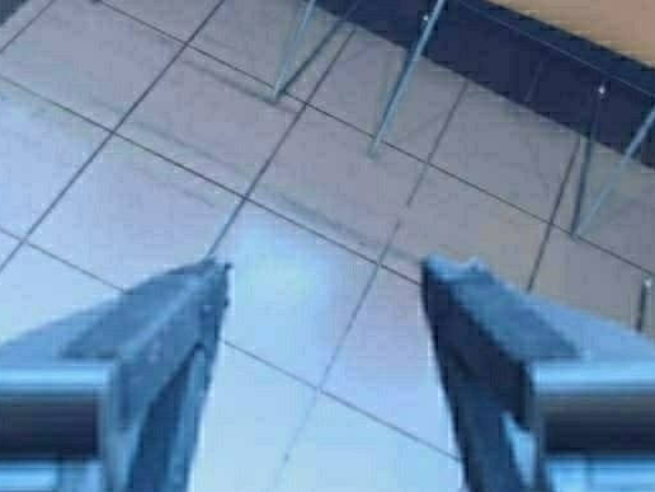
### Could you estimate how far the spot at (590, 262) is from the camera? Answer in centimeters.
164.9cm.

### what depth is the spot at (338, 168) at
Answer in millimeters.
1636mm.

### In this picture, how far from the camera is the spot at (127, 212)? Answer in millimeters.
1497mm.

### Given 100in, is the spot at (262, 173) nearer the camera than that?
Yes.

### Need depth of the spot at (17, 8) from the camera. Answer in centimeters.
167.8cm.

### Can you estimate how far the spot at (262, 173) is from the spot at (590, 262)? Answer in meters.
0.670m.

